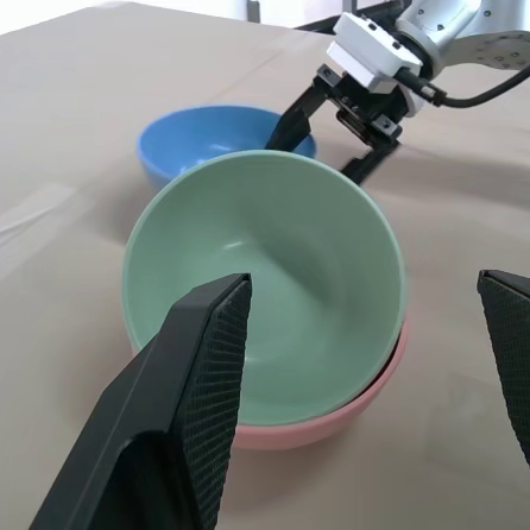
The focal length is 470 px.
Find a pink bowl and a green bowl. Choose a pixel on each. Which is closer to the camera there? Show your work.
Pink bowl: pixel (277, 437), depth ≈ 18.8 cm
Green bowl: pixel (273, 215), depth ≈ 25.3 cm
Compare the depths: 18.8 < 25.3
Answer: pink bowl
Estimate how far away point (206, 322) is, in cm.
7.5
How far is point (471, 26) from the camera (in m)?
0.333
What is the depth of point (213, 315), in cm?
7.8
